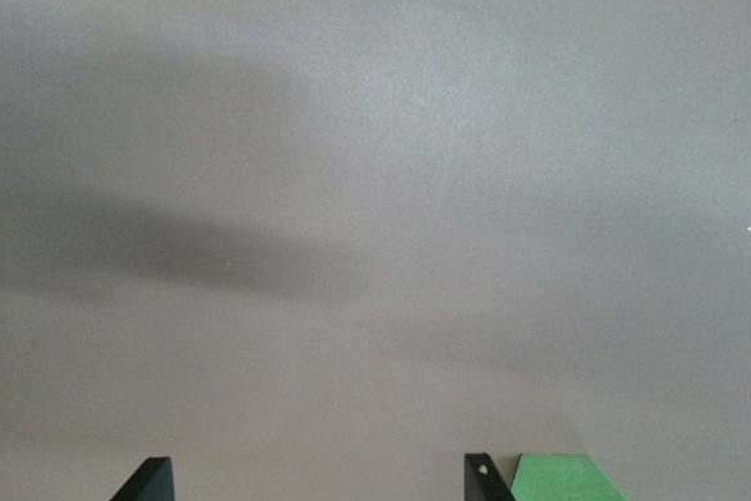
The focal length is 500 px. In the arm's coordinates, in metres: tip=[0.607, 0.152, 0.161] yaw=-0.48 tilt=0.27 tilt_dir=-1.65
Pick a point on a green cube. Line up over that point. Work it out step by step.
Green cube: at (563, 483)
Going straight down, the gripper lands at: (305, 283)
Offset right in the picture ≈ 0.186 m
Offset up in the picture ≈ -0.160 m
Picture right, in the arm's axes = (cos(yaw), sin(yaw)) = (cos(-0.48), sin(-0.48)) = (0.887, -0.462)
Picture up, in the arm's axes = (-sin(yaw), cos(yaw)) = (0.462, 0.887)
Move = offset right × picture right + offset up × picture up = 0.186 × (0.887, -0.462) + (-0.160) × (0.462, 0.887) = (0.091, -0.228) m
Goal = tip + move = (0.607, 0.152) + (0.091, -0.228) = (0.698, -0.076) m
Length of the move = √(0.091² + (-0.228)²) = 0.245 m
Lined up already (within 0.02 m)? 0.245 ≥ 0.02, so no
